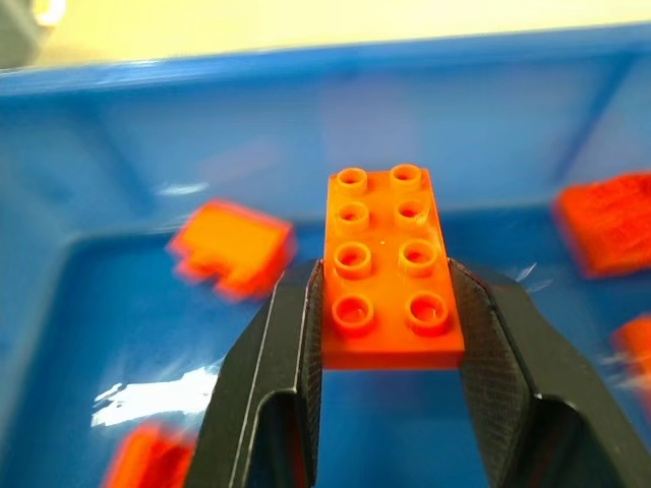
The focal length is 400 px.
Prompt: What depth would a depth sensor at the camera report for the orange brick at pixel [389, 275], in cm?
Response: 8.9

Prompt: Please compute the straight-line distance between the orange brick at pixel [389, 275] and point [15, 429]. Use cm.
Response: 12.3

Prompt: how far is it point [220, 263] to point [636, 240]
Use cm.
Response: 13.3

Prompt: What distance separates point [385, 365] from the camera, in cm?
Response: 8.0

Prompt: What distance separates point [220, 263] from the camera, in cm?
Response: 13.1

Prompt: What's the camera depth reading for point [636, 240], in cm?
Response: 12.6

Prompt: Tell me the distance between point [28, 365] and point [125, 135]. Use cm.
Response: 8.2

